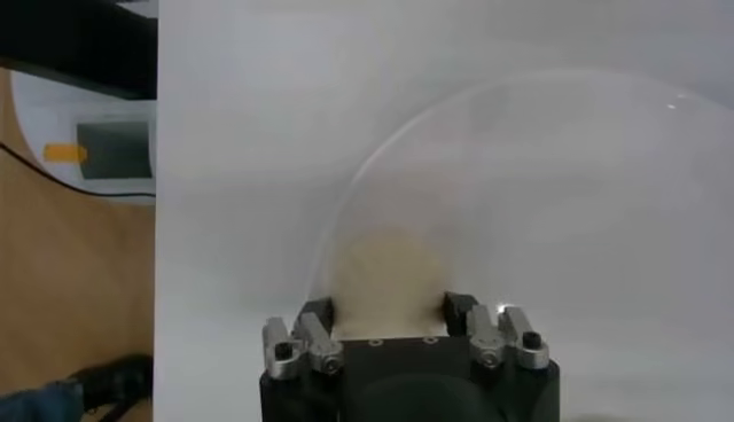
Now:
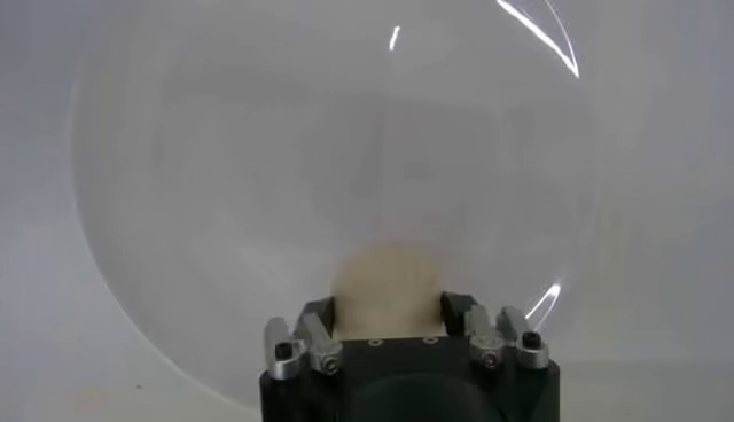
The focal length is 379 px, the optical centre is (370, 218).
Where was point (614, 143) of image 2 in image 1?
out of view
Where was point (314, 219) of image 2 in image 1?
hidden
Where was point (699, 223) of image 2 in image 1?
out of view
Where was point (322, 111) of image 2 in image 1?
[501, 290]
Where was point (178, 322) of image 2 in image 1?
out of view
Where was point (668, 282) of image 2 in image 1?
out of view
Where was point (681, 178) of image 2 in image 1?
out of view
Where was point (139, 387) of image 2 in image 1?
out of view
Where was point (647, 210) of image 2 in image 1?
out of view
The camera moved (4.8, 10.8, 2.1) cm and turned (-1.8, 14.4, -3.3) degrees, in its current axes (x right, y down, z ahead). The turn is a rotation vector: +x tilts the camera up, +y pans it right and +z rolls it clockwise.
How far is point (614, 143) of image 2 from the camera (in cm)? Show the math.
Same point in image 1: out of view, so can't triangulate
Depth by eye: about 28.6 cm
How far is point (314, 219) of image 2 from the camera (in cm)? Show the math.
Same point in image 1: hidden, so can't triangulate
Depth by eye: about 23.6 cm
